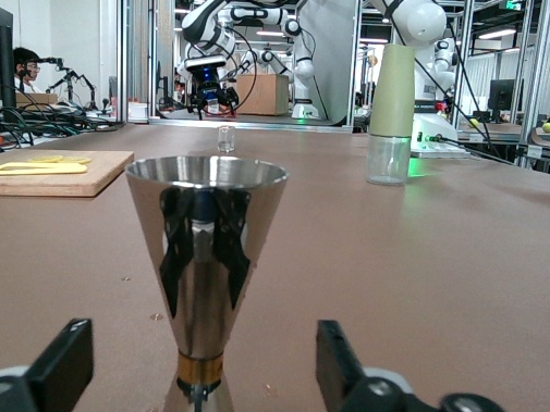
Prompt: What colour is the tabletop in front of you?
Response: The tabletop is brown.

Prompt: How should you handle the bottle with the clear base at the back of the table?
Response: Grip it gently around its body and keep it upright so it doesn't tip over.

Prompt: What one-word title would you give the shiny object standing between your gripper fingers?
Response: Jigger

Prompt: Depth estimate for the metal measuring cup at (205, 277), please. Report lengths in centimetres.
Response: That's 11.4 centimeters.

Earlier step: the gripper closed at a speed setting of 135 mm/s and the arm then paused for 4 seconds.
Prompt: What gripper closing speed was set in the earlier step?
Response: The gripper closing speed was set to 135 mm/s.

